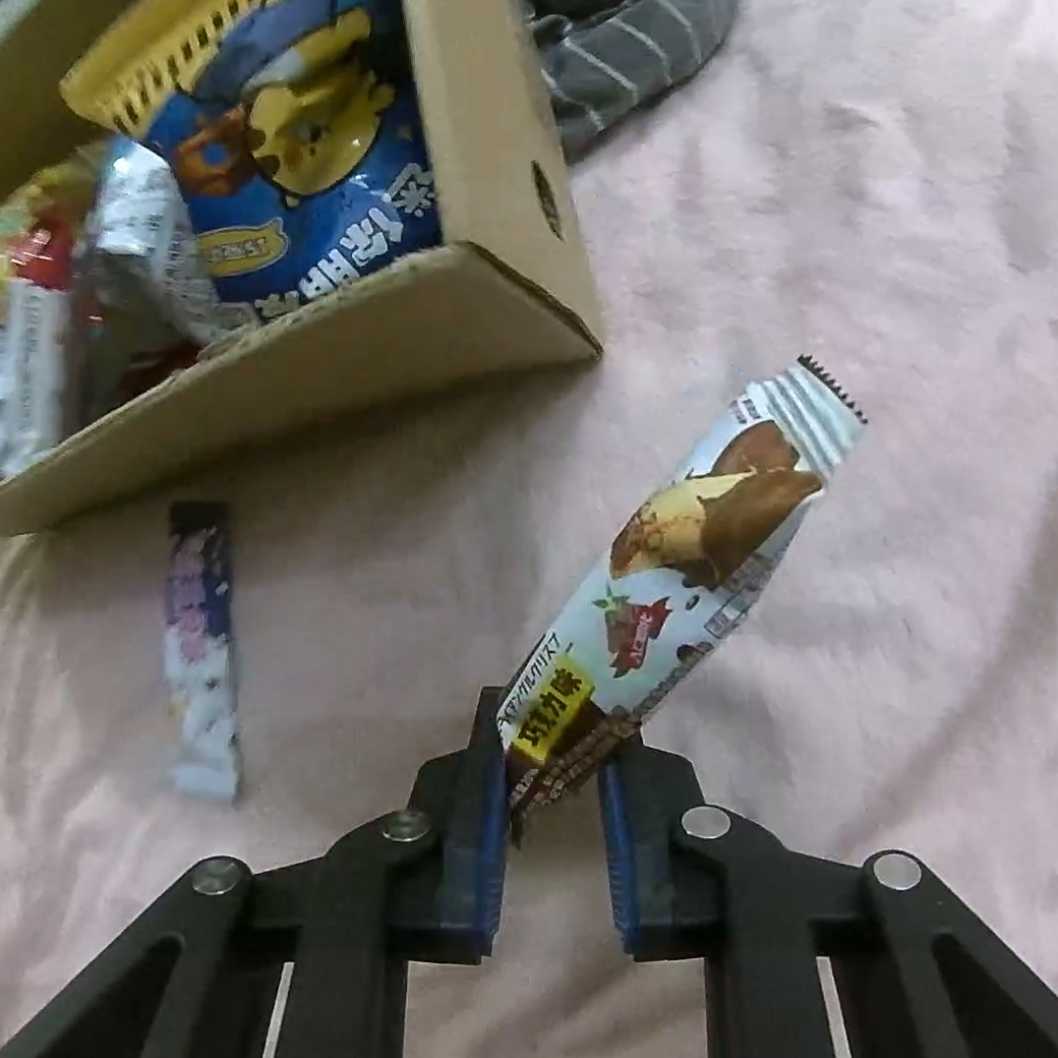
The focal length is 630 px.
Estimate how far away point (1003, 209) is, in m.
0.12
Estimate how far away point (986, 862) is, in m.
0.10
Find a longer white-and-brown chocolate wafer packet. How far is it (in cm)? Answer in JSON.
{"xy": [684, 570], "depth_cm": 7.4}
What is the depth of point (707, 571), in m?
0.07
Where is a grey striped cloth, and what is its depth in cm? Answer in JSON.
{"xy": [616, 55], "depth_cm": 16.0}
